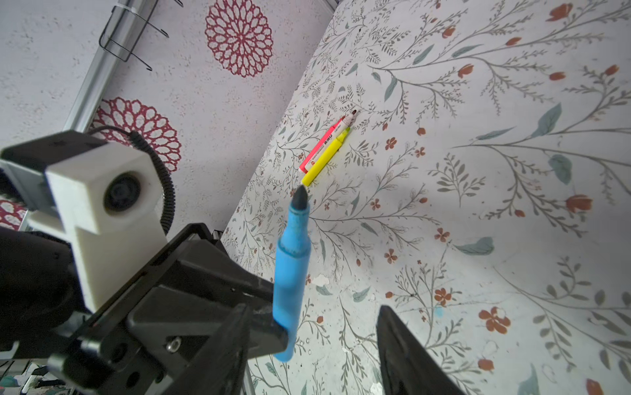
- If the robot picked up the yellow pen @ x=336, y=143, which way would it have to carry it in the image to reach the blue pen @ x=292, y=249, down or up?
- down
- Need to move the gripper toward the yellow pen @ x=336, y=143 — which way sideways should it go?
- right
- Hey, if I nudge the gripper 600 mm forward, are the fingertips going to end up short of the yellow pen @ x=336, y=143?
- no
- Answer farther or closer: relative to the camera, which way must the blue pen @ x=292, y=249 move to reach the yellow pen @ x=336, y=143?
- farther
